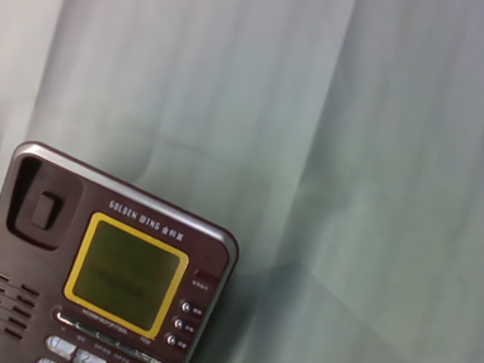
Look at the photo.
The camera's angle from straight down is 6°.
